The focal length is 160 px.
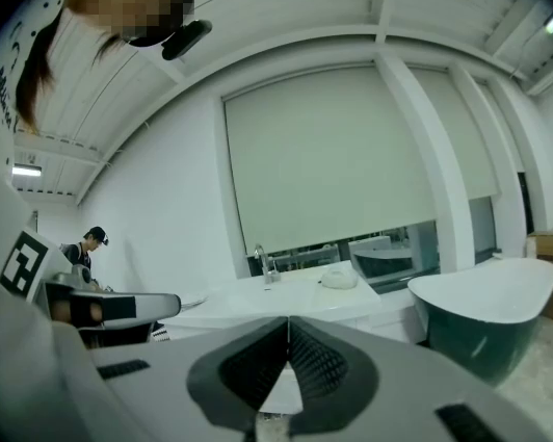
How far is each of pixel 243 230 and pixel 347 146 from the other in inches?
40.84

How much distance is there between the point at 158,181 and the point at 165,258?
0.714 m

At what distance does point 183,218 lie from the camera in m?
1.182

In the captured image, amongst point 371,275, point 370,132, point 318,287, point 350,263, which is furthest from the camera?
point 371,275

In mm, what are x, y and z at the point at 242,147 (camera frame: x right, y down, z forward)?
(-294, -634, 1290)

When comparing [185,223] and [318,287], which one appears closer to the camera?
[318,287]

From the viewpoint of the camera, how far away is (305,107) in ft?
3.837

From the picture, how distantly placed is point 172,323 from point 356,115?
180.0cm

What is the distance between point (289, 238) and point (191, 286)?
2.881 ft

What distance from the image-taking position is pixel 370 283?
1216 mm

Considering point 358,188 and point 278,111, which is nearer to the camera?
point 358,188

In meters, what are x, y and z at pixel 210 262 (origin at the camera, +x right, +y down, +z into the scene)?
(-0.491, 0.299, 1.094)

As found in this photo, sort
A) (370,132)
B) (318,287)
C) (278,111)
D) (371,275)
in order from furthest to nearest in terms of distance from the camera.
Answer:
(371,275) → (278,111) → (370,132) → (318,287)

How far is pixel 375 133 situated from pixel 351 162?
1.100 feet

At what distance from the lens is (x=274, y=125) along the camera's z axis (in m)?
1.226

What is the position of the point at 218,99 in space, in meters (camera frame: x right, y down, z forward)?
(-0.578, -1.194, 1.319)

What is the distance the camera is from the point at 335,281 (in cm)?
62.7

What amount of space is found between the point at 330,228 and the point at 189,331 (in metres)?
1.040

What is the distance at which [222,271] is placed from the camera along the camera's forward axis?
1.065m

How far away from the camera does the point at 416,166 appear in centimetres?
91.6

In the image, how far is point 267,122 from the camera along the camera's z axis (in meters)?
1.246

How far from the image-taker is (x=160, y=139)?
136.4 cm

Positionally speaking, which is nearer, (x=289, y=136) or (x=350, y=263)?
(x=350, y=263)
